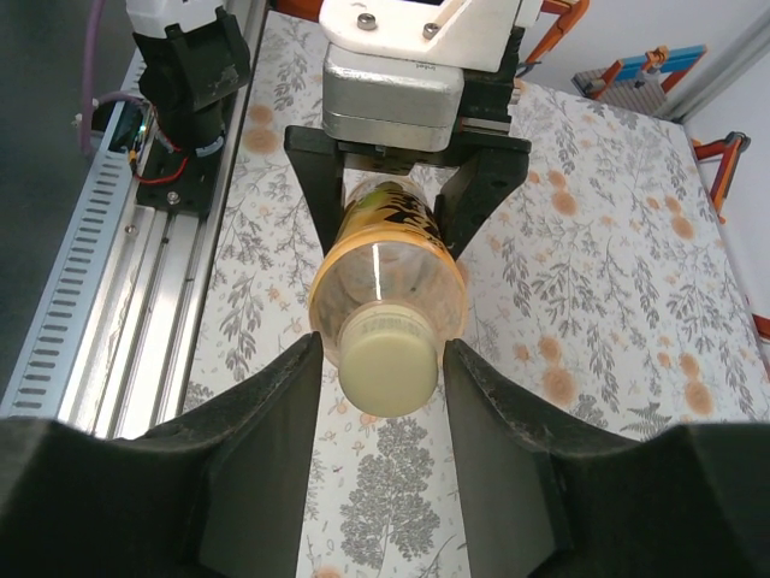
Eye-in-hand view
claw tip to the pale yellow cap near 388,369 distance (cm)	0.9
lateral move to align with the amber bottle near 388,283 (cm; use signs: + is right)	+0.2
